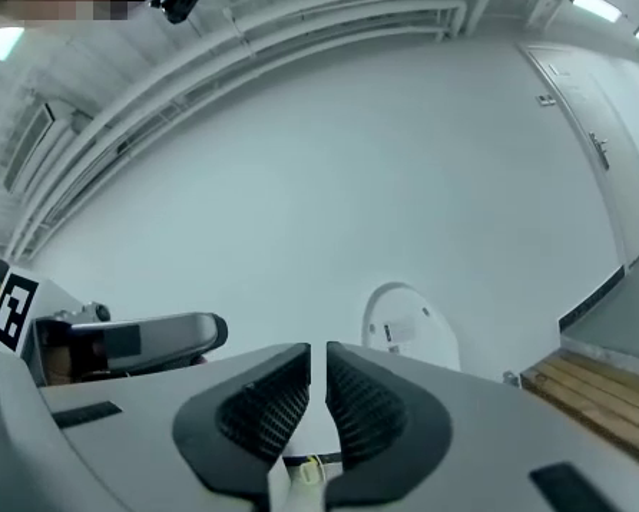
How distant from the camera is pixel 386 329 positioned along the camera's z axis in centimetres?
99.9

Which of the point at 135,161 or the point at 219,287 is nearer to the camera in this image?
the point at 219,287

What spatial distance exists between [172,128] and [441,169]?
196.1 cm

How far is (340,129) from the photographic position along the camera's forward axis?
1.14 meters

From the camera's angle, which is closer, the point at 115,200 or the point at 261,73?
the point at 261,73

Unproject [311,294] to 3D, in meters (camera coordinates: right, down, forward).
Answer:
(-0.041, 0.204, 1.134)

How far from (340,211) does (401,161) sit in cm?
44.5

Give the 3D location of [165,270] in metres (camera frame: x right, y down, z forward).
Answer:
(-1.053, 0.116, 1.302)

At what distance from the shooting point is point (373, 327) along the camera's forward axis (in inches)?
40.00

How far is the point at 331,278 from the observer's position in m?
1.12

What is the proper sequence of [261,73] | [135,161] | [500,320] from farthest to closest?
1. [135,161]
2. [261,73]
3. [500,320]

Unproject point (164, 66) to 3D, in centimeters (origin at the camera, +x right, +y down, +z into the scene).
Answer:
(-99.4, -118.2, 89.1)

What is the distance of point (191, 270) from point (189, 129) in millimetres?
1057

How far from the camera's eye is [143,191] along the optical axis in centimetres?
137.3

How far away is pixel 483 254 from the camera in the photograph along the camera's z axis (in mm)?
997

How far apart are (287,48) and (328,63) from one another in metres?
0.31

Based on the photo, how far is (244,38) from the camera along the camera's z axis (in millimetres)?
908

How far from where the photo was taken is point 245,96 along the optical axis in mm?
1255

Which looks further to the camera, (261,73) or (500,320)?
(261,73)

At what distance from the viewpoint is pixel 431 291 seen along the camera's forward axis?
3.405ft

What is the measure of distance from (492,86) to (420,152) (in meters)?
0.83

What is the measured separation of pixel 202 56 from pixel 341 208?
131.7cm

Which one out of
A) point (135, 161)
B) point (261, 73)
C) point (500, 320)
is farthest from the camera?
point (135, 161)
